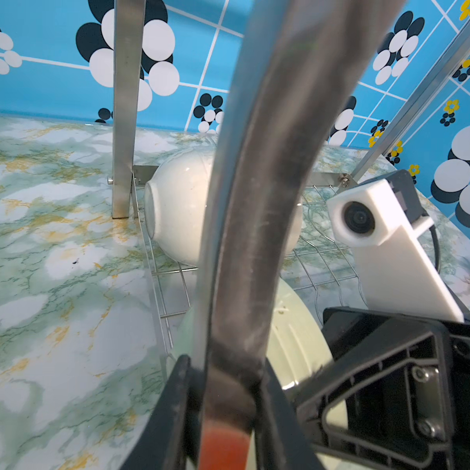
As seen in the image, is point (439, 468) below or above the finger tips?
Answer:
Below
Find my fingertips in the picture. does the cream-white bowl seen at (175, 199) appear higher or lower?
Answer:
Higher
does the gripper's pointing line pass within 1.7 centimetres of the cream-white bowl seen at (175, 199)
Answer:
No
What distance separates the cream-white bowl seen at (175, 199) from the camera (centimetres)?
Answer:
22.3
